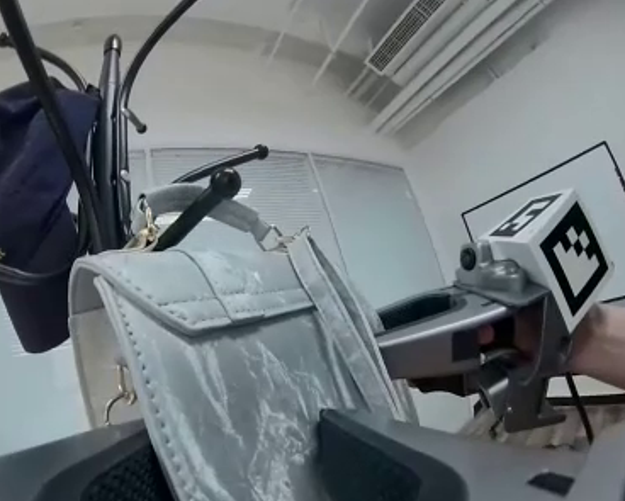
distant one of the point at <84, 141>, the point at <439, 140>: the point at <439, 140>
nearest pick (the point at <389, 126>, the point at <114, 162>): the point at <114, 162>
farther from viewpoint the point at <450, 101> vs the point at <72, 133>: the point at <450, 101>
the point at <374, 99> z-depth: 2.49 m
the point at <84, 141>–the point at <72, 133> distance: 0.05 m
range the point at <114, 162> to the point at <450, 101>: 2.89 m
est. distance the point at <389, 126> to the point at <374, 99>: 0.38 m
